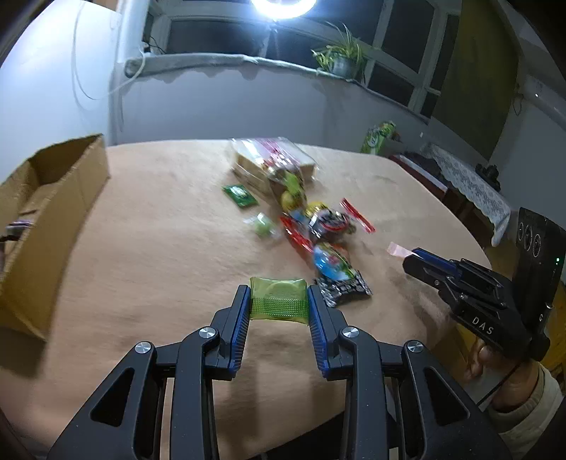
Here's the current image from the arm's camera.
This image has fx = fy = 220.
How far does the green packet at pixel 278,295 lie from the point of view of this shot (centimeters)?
11.4
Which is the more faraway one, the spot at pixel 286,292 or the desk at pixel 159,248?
desk at pixel 159,248
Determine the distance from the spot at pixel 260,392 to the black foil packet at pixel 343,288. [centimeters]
10.5
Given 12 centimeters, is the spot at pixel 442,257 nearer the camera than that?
no
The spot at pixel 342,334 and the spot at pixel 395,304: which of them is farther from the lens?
spot at pixel 395,304
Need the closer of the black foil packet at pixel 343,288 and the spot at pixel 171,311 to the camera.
spot at pixel 171,311
